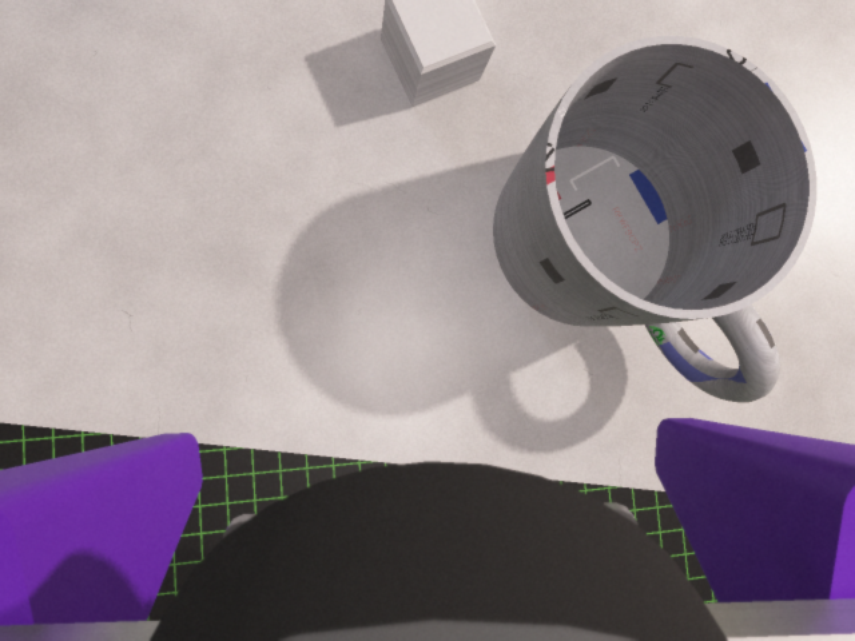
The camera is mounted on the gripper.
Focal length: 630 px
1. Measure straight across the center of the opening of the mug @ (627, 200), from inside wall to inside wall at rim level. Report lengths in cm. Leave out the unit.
6.8
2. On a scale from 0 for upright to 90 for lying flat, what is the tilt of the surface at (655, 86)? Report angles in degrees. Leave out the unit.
2
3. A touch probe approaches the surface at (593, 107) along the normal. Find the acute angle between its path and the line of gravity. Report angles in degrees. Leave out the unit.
87
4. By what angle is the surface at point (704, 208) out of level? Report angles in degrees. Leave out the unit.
86
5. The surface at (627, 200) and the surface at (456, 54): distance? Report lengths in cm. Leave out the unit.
7.9
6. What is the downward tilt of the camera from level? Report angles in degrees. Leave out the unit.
81
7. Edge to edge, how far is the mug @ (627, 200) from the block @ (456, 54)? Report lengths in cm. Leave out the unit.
3.0
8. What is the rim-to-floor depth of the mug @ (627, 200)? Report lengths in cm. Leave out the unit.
6.4
